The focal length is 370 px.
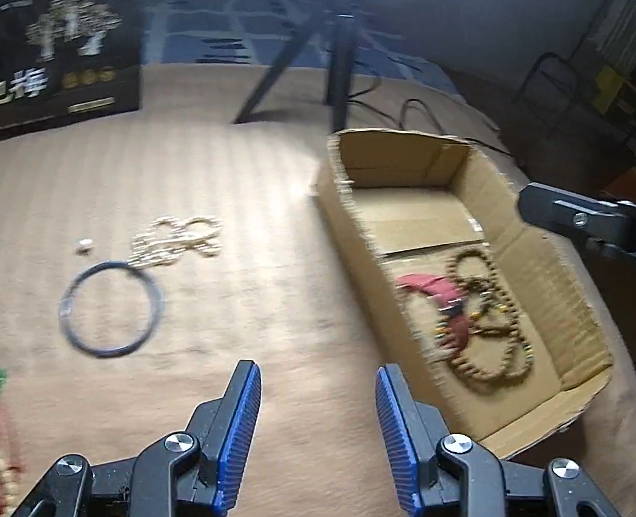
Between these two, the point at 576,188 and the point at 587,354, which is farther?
the point at 576,188

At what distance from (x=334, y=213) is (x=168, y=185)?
0.466 feet

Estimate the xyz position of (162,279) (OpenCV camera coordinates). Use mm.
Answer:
(-108, 13, 243)

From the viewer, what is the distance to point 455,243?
1.072 feet

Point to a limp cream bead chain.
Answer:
[174,240]

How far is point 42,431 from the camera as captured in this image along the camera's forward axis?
15.8 cm

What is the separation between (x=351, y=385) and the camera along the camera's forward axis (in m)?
0.23

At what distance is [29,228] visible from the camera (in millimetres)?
234

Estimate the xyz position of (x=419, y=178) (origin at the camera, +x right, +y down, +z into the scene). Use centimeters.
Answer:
(10.2, -8.1, 36.1)

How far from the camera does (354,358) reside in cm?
24.4

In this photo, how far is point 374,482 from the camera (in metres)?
0.20

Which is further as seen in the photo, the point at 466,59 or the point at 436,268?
the point at 466,59

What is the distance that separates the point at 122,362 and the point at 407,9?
180.2cm

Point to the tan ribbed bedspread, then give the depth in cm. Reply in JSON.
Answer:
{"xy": [11, 234], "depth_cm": 22.6}

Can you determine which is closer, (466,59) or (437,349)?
(437,349)

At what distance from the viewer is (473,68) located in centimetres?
167.3

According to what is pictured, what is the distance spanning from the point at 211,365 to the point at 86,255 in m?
0.13

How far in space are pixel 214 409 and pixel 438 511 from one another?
0.201 feet

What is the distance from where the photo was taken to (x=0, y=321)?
0.611 feet
